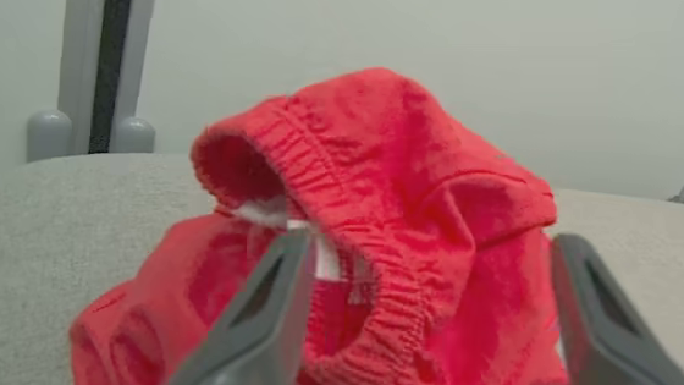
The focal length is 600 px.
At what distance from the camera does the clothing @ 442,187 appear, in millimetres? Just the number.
174

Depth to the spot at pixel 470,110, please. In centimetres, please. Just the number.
83.7

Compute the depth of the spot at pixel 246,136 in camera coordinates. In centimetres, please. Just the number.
18.3

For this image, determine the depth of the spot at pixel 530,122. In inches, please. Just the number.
35.2

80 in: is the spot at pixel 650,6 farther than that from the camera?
No

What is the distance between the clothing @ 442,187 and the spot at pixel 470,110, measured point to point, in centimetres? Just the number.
68.9

